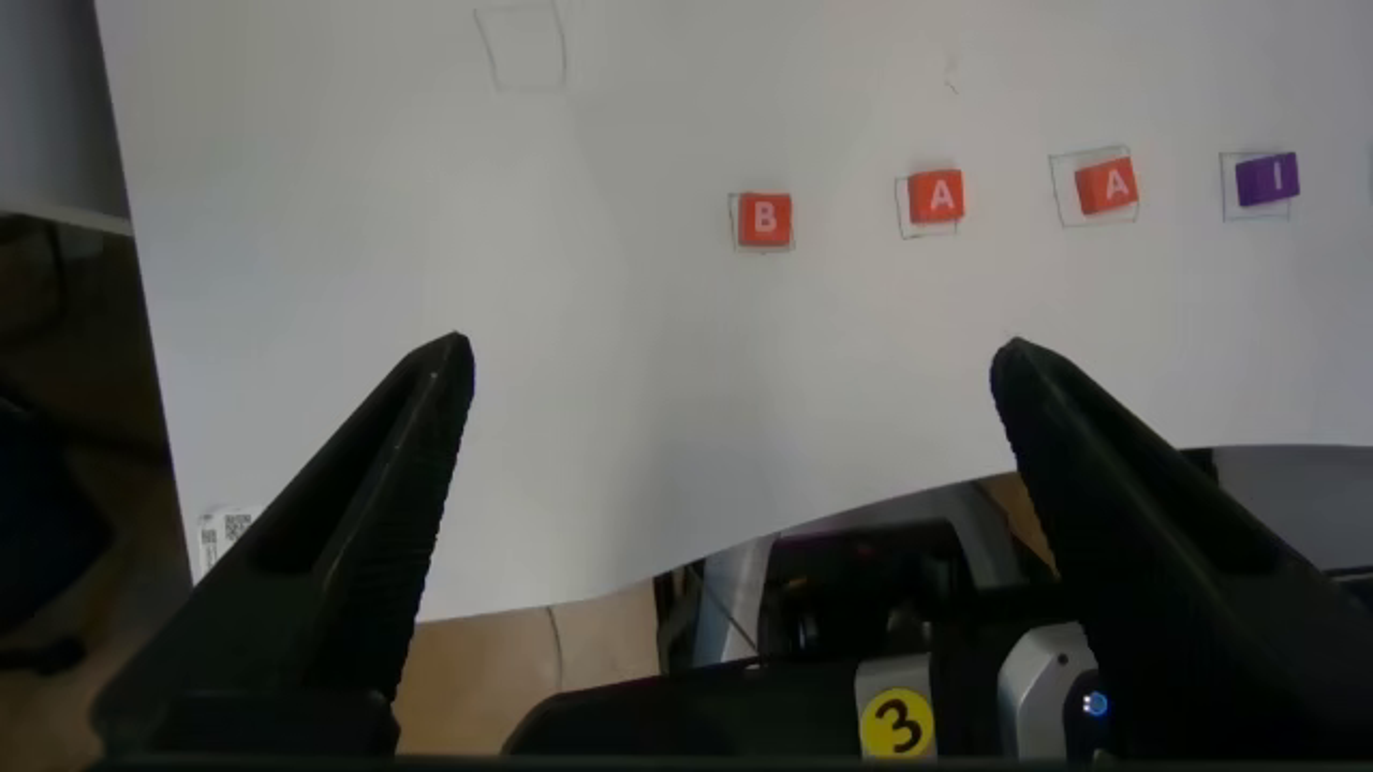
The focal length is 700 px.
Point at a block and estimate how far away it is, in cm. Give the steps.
Location: (1108, 191)
Edge pixels: (1079, 193), (1134, 179)
Size in pixels = √((1134 - 1079)² + (193 - 179)²) = 57 px
Physical size ≈ 3.5 cm
Depth = focal length · physical size / size in pixels = 700 · 3.5 / 57 = 43.0 cm
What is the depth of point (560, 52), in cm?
42.2
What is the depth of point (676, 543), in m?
0.45
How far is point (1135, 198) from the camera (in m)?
0.45
